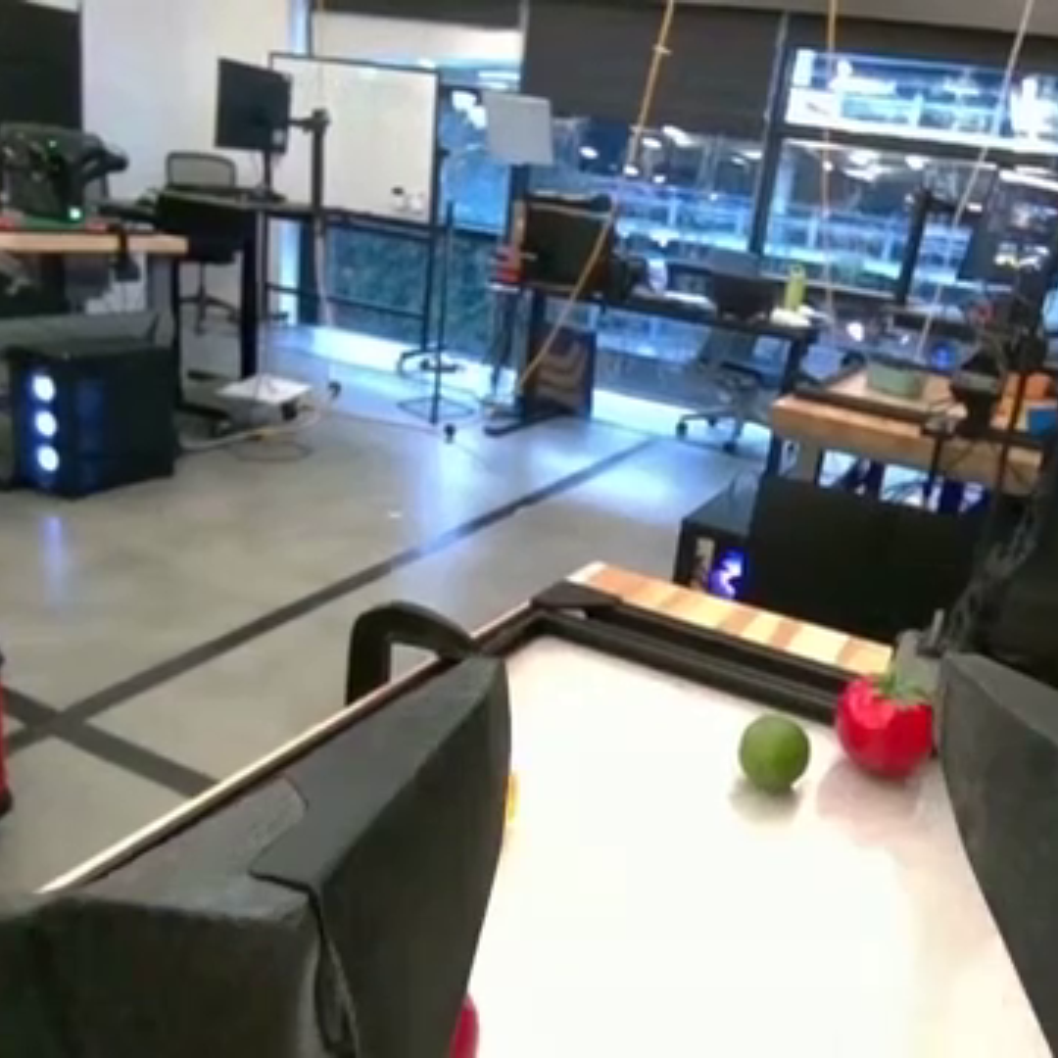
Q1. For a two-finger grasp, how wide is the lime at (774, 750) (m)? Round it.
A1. 0.05 m

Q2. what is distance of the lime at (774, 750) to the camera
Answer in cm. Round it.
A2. 62 cm

